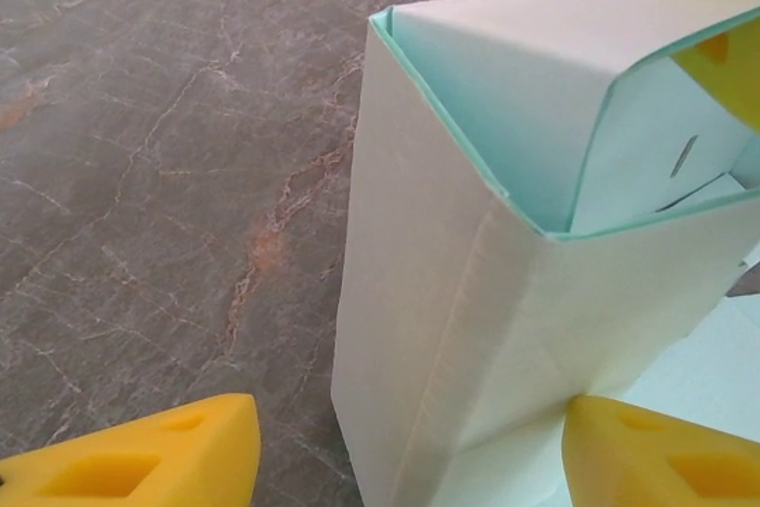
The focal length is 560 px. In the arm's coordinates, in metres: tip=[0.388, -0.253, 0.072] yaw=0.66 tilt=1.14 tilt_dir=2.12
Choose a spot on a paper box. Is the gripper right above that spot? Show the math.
Paper box: pixel (452, 299)
Going straight down, the gripper lands at: (409, 420)
Error right in the image ~ -0.003 m
Error up in the image ~ 0.003 m
Image right, in the arm's axes = (cos(yaw), sin(yaw)) = (cos(0.66), sin(0.66)) = (0.790, 0.613)
Image up, in the arm's axes = (-sin(yaw), cos(yaw)) = (-0.613, 0.790)
Move = error right * image right + error up * image up = -0.003 * (0.790, 0.613) + 0.003 * (-0.613, 0.790) = (-0.004, 0.001) m
Target = tip + move = (0.388, -0.253) + (-0.004, 0.001) = (0.384, -0.252) m
Distance to move = sqrt((-0.004)**2 + 0.001**2) = 0.004 m
Lined up (within 0.02 m)? 0.004 < 0.02, so yes
